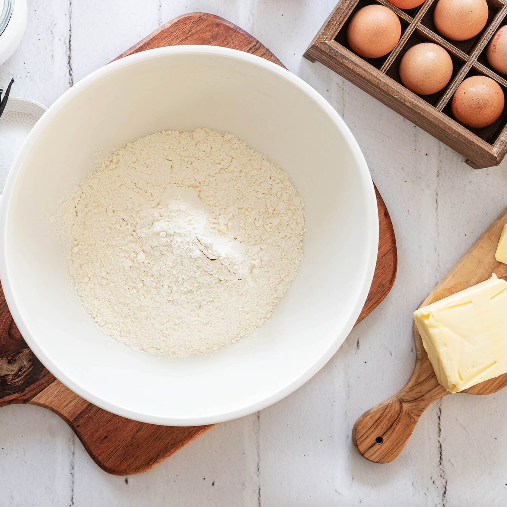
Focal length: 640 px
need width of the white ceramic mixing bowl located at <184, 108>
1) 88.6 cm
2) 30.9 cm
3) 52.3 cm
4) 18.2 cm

2) 30.9 cm

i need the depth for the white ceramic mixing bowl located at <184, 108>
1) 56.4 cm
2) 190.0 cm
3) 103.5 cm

1) 56.4 cm

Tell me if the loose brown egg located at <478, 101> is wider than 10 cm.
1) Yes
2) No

2) No

